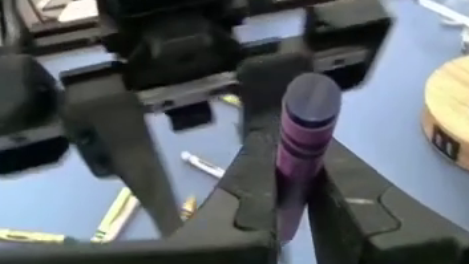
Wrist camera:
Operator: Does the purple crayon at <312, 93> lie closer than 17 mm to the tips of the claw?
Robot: nope
